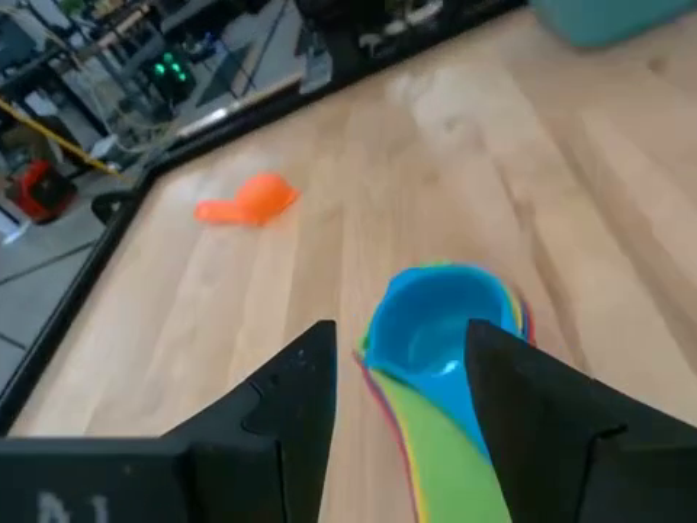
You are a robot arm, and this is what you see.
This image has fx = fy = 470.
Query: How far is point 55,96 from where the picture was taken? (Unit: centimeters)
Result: The depth is 420.4cm.
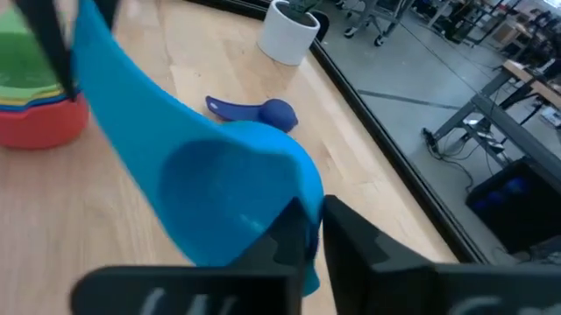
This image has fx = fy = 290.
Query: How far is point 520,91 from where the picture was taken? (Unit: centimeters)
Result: The depth is 216.8cm.
